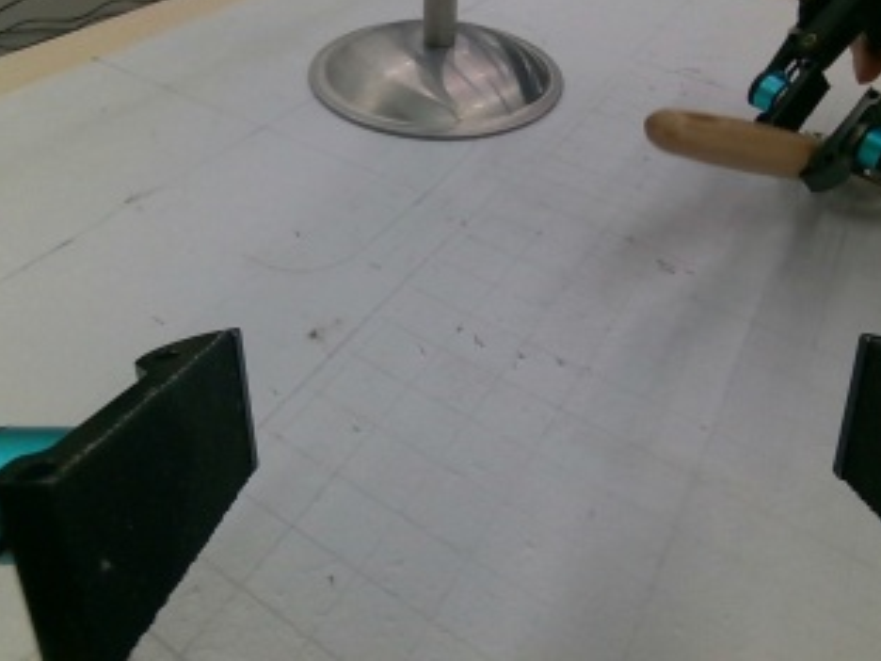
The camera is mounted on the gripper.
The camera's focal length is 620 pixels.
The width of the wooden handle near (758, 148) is 1.6 centimetres.
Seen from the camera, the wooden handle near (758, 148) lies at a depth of 23.3 centimetres.
